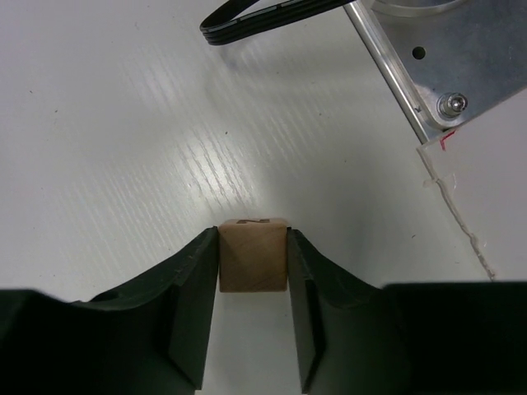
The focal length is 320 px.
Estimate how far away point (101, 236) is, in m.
0.167
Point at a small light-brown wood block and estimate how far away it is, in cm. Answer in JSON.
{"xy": [253, 244], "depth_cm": 13.9}
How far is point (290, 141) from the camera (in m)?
0.165
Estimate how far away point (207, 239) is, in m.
0.130
